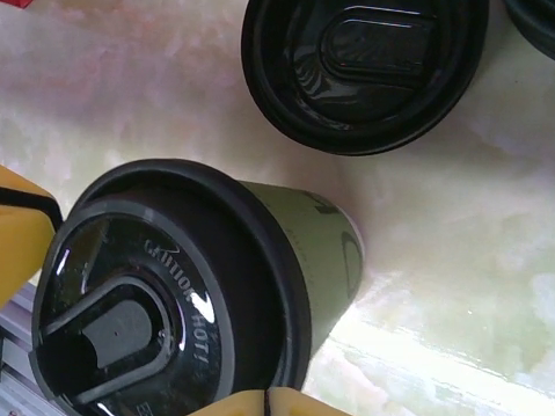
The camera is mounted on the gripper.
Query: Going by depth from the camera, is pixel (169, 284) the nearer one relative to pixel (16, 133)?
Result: yes
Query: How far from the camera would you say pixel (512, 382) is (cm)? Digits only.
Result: 18.6
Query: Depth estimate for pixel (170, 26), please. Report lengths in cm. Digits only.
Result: 25.1
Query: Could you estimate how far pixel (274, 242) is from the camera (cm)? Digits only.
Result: 10.9
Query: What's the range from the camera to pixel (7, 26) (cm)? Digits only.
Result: 31.4
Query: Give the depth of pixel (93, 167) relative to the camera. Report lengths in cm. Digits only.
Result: 28.7
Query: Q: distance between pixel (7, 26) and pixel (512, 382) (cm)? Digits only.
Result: 37.3
